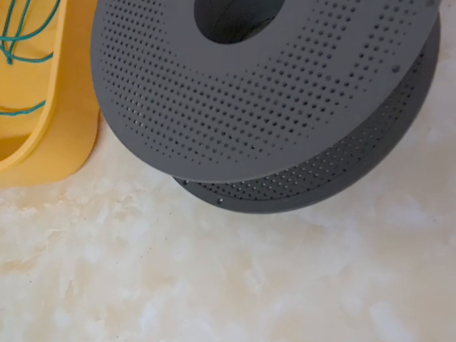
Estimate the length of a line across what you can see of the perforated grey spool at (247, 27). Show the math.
True span ≈ 19.6 cm
Endpoints: (92, 27), (439, 27)
Apparent span = 439 - 92 = 347 px
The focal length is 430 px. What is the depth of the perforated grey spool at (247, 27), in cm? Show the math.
Depth = focal length × true span / apparent span = 430 × 19.6 / 347 = 24.3 cm
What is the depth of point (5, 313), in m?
0.355
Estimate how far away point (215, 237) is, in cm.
28.7
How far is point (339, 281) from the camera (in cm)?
24.8
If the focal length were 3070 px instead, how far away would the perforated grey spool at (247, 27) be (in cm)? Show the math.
Depth = focal length × true span / apparent span = 3070 × 19.6 / 347 = 173.4 cm
